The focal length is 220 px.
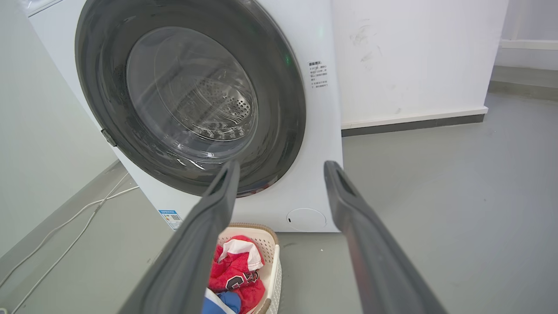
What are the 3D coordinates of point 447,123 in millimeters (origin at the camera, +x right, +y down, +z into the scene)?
(793, -150, 982)

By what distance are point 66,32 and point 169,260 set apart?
0.603 metres

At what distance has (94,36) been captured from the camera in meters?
0.381

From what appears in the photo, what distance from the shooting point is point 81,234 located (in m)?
0.939

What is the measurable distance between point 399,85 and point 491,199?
0.543 metres

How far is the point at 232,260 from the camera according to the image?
0.581 m

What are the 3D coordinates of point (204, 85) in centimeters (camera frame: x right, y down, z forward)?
(-16.3, -15.6, 48.3)

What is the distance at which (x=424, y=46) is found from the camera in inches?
32.73

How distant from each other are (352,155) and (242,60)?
0.750 metres

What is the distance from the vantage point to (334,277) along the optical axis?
572 millimetres

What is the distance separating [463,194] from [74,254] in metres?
1.477

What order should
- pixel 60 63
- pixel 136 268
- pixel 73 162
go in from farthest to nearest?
pixel 73 162, pixel 136 268, pixel 60 63

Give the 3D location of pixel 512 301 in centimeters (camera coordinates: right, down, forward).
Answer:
(51.9, 32.2, 43.6)

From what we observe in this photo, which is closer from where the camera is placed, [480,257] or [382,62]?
[480,257]

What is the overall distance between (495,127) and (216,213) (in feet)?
4.222

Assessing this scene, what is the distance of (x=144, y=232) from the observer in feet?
2.840

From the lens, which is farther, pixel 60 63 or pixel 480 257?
pixel 480 257

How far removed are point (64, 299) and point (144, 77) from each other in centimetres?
80.8

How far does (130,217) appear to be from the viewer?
963mm

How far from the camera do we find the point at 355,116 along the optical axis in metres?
1.040

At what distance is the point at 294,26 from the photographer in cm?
34.7

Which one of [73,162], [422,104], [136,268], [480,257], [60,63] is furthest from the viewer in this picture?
[73,162]

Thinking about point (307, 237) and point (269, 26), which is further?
point (307, 237)
